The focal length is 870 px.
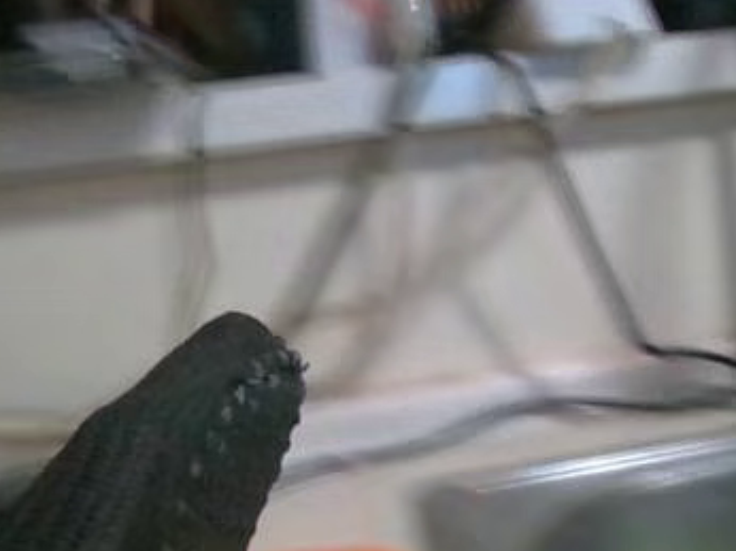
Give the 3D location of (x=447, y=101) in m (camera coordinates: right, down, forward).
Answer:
(0.049, -0.105, 0.518)

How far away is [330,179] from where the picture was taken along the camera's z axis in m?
0.55

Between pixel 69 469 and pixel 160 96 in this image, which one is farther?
pixel 160 96

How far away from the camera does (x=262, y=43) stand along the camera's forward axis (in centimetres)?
57.4

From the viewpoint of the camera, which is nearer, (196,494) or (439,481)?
(196,494)

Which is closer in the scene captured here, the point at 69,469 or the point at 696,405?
the point at 69,469

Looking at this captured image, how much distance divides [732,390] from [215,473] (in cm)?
53.7

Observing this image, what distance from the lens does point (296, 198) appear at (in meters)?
0.55

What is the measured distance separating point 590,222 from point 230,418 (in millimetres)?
502

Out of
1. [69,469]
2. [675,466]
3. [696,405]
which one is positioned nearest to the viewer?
[69,469]

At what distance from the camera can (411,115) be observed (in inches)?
20.43

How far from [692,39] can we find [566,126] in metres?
0.09

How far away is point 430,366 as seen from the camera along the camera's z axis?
568 mm

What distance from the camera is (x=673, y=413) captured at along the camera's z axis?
21.19 inches

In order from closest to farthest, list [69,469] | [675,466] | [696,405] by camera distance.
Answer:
1. [69,469]
2. [675,466]
3. [696,405]

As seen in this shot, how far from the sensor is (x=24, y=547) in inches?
2.55

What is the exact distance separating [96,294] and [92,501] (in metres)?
0.51

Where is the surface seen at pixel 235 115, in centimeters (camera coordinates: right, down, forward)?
(-7.6, -9.3, 51.7)

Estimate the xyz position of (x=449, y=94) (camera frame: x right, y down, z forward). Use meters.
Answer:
(0.050, -0.109, 0.517)

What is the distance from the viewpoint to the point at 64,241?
552 millimetres

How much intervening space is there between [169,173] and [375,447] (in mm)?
213

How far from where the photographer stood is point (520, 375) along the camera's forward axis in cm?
57.0

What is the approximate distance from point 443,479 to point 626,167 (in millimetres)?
236
